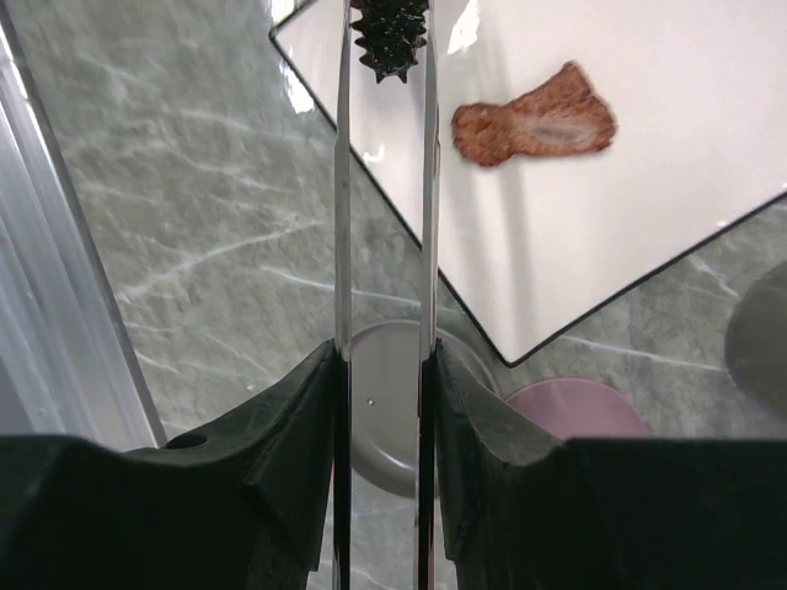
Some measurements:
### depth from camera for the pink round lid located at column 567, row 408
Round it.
30cm.

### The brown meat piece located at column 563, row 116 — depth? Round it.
24cm.

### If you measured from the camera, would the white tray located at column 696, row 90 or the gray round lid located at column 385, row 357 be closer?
The white tray.

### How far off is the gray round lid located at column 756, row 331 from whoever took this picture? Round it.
27cm.

